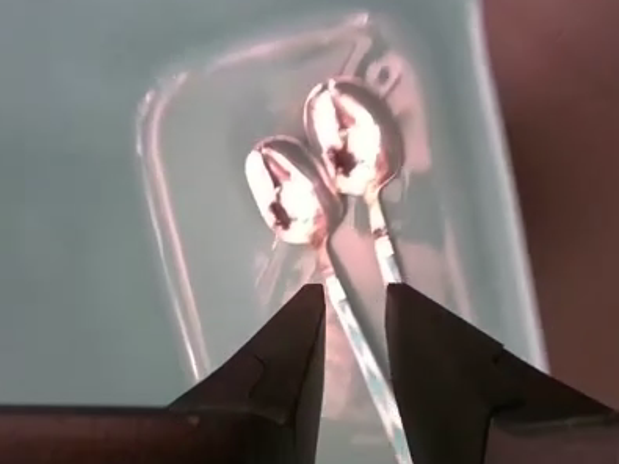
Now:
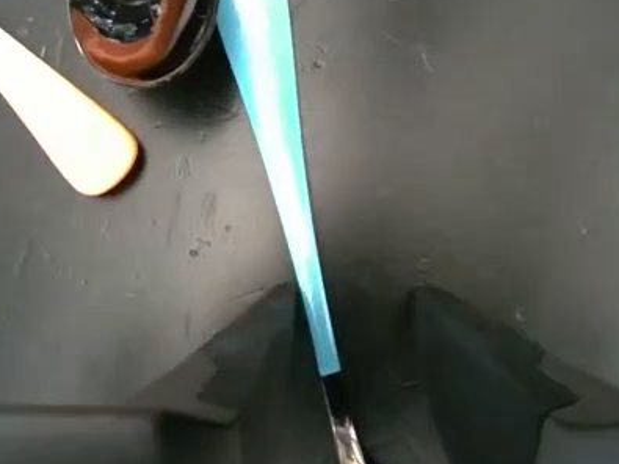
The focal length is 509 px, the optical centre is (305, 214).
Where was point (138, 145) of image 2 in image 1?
out of view
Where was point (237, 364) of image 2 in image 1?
on the gripper
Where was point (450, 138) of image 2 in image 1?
out of view
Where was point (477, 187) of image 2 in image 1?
out of view
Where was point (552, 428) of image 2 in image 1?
on the gripper
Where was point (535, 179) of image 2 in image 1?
out of view
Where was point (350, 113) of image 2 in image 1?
out of view
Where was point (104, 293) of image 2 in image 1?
out of view
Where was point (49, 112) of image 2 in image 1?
out of view
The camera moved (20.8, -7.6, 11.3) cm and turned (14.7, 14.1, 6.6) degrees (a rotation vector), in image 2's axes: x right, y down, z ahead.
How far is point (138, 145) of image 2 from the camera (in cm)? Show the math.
In image 1: out of view, so can't triangulate
Depth by eye: about 11.1 cm
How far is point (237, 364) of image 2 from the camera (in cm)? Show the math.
In image 1: it moves with the camera, so can't triangulate
Depth by eye: about 6.8 cm
